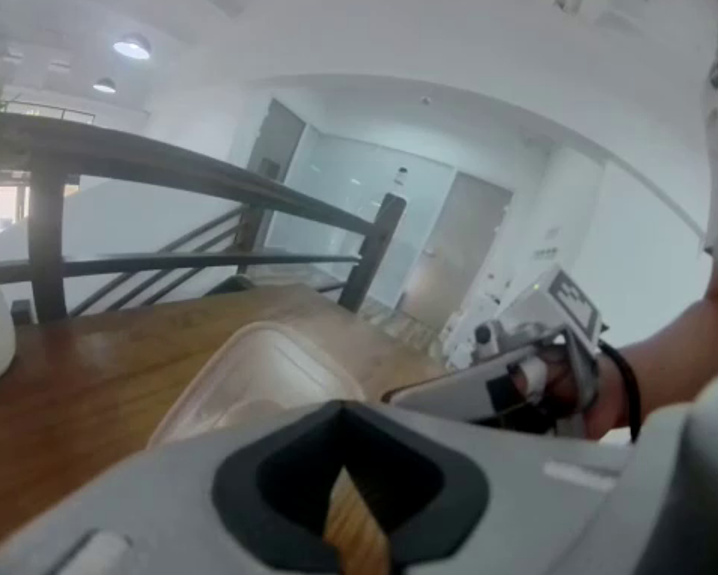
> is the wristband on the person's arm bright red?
no, it's black
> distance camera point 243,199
0.51 meters
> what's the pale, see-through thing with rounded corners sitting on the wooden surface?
looks like a plastic container or tray
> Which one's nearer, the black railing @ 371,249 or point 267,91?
The black railing @ 371,249
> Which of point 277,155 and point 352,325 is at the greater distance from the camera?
Point 277,155
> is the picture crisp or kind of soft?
kind of soft and hazy
